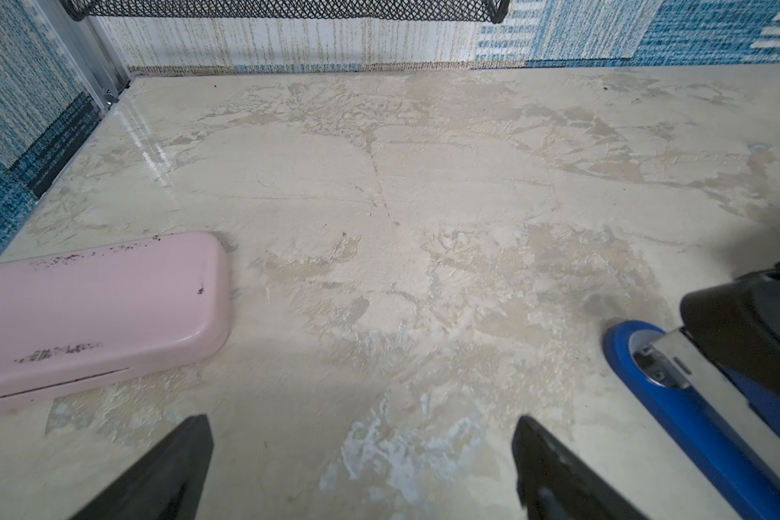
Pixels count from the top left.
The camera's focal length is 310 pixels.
Looking at the gripper, you'd find the blue stapler at (x=723, y=395) off to the right in this shot.
In image terms, to be aligned with the gripper, the pink case at (x=72, y=318) must travel to the right.
